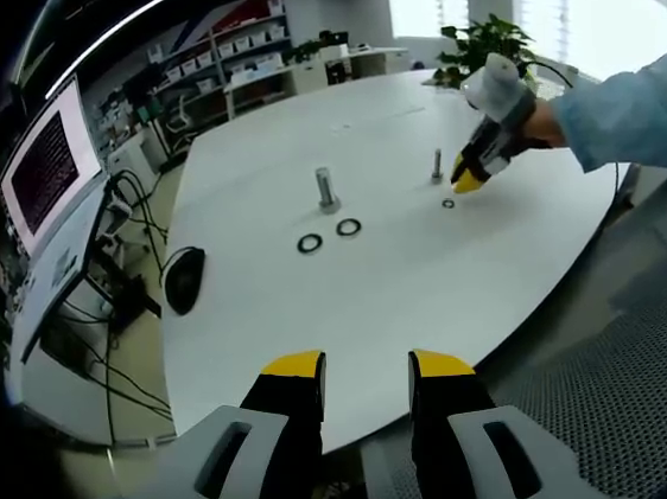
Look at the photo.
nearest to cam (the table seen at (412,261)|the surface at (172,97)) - The table seen at (412,261).
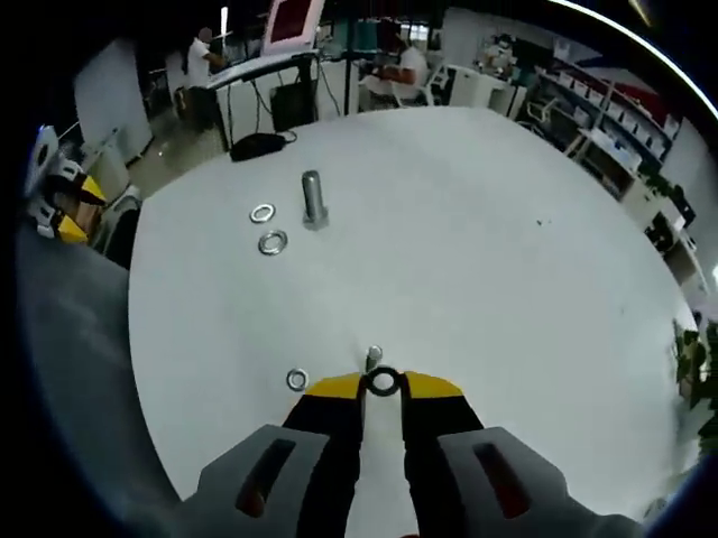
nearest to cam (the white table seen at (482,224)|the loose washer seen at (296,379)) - The loose washer.
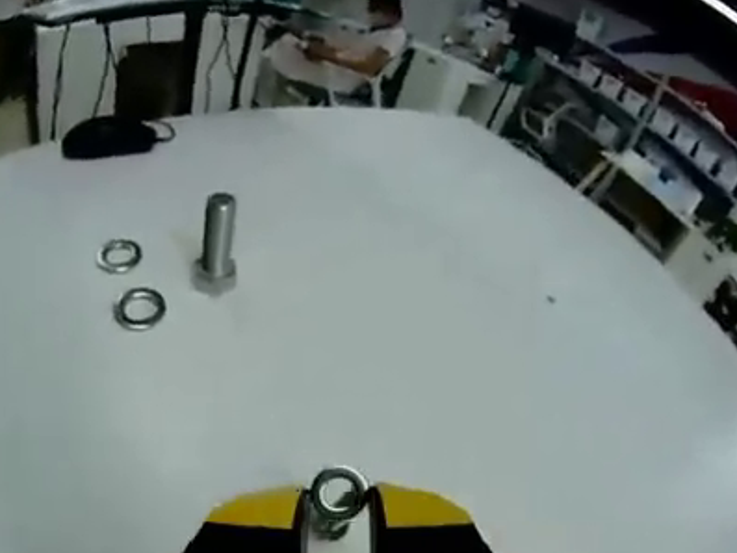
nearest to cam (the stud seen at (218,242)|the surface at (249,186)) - The stud seen at (218,242).
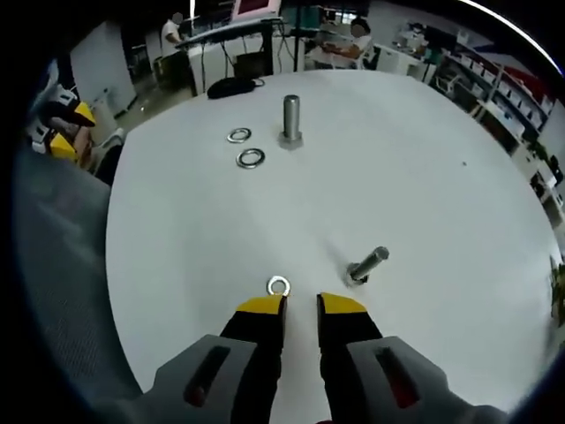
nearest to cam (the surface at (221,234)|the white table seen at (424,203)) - The surface at (221,234).
